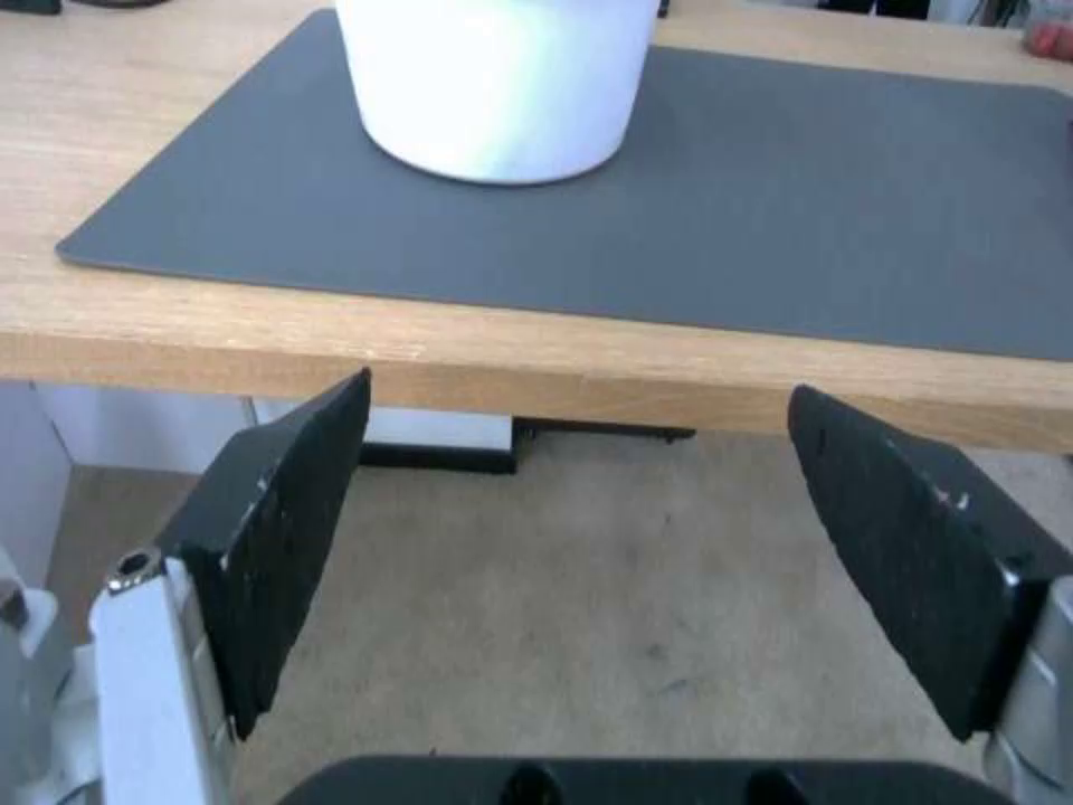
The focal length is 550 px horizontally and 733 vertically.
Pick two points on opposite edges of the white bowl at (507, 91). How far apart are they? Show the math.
True size ≈ 17.4 cm
Edges: (355, 91), (635, 91)
Size in pixels = 635 - 355 = 280 px
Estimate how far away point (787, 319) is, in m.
0.277
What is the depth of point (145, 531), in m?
1.125
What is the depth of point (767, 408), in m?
0.251
